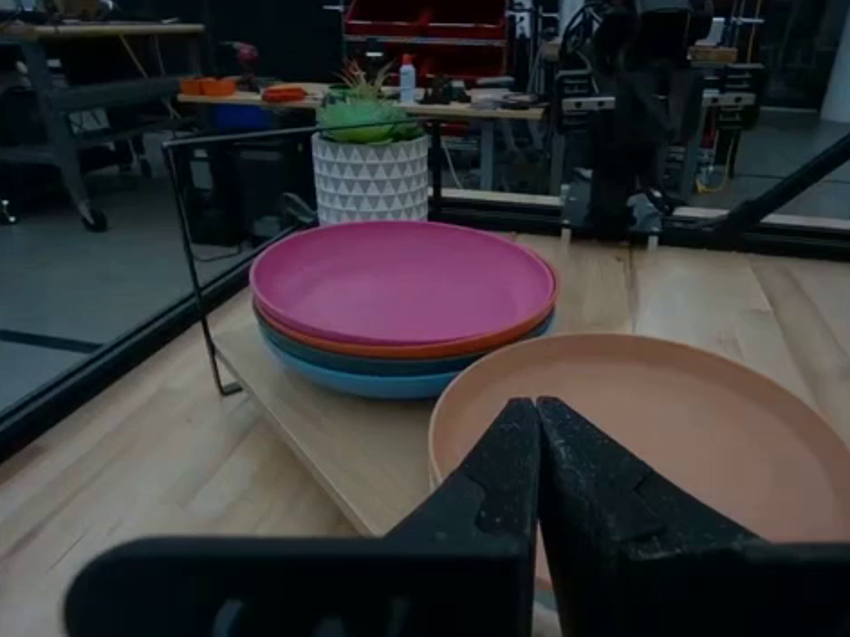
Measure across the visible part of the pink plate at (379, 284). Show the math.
Physical span ≈ 19.3 cm
Edge pixels: (253, 283), (554, 283)
Span in pixels = 554 - 253 = 301 px
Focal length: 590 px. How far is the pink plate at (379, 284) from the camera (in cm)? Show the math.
Distance = focal length × physical span / span in pixels = 590 × 19.3 / 301 = 37.8 cm
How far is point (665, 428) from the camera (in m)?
0.30
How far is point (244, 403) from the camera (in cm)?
41.2
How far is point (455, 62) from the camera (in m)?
3.34
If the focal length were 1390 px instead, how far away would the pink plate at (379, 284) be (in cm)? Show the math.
Distance = focal length × physical span / span in pixels = 1390 × 19.3 / 301 = 89.1 cm
